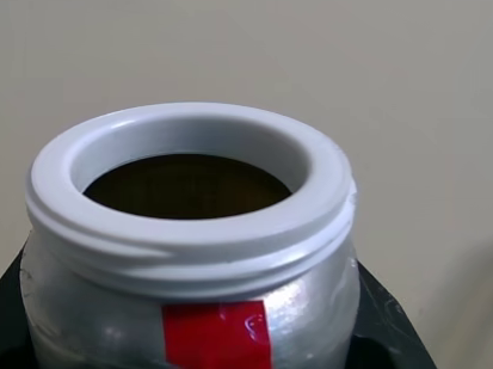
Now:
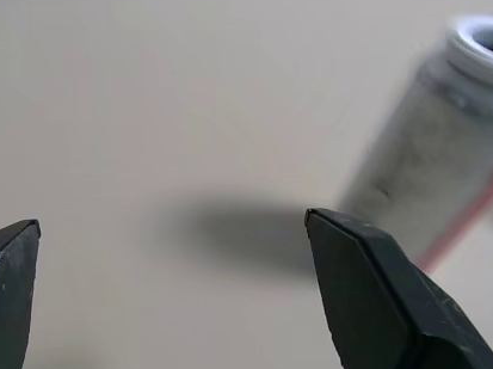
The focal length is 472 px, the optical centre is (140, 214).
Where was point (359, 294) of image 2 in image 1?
on the gripper
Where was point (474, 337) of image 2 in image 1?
on the gripper
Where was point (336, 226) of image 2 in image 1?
on the gripper
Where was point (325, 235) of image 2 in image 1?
on the gripper
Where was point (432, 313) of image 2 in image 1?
on the gripper
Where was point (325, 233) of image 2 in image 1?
on the gripper
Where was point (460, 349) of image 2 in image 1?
on the gripper
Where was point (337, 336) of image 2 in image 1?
on the gripper
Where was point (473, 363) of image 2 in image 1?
on the gripper
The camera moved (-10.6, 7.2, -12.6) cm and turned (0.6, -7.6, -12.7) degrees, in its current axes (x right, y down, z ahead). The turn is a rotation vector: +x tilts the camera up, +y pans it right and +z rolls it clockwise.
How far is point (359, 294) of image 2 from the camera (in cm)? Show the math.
Match in image 1: it moves with the camera, so can't triangulate
Depth ≈ 9.7 cm
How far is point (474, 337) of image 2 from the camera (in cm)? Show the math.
Match in image 1: it moves with the camera, so can't triangulate
Depth ≈ 7.5 cm
